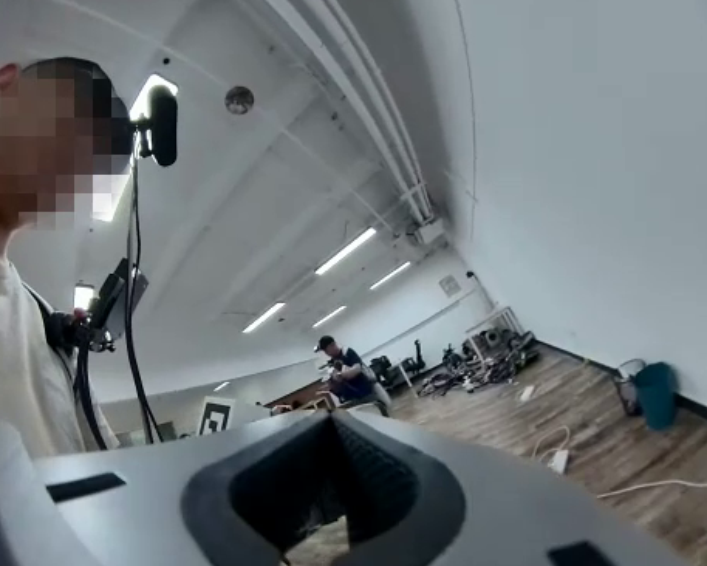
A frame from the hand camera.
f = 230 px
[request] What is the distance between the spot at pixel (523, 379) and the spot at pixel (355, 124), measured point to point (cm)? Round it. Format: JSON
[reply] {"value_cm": 390}
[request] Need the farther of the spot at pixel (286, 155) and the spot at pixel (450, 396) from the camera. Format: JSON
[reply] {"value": "spot at pixel (450, 396)"}
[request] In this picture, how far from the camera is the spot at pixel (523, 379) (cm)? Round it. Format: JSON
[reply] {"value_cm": 254}
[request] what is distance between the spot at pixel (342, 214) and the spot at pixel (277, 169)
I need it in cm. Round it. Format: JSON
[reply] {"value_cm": 158}
